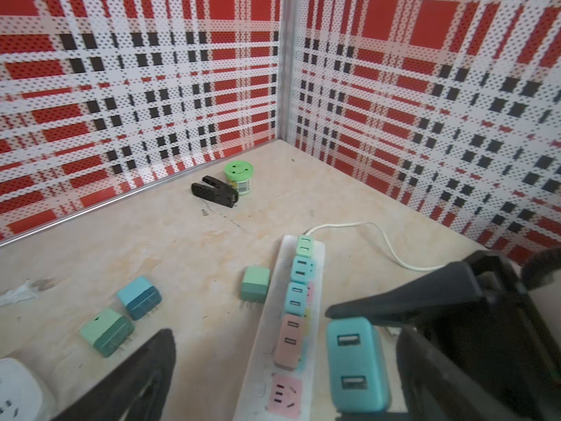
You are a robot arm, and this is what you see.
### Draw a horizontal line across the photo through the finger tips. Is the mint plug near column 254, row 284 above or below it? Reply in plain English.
The mint plug near column 254, row 284 appears above the finger tips in the photo.

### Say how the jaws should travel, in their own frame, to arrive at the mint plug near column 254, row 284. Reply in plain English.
Move the gripper 4.3cm left, 17.3cm down and 21.3cm forward.

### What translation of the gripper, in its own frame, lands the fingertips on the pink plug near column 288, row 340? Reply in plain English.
It's 0.6cm right, 15.1cm down and 11.1cm forward.

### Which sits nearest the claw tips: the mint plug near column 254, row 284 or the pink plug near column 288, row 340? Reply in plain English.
The pink plug is nearer.

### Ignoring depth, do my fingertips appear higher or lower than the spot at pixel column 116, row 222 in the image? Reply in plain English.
The fingertips are lower in the image.

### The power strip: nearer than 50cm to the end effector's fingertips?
yes

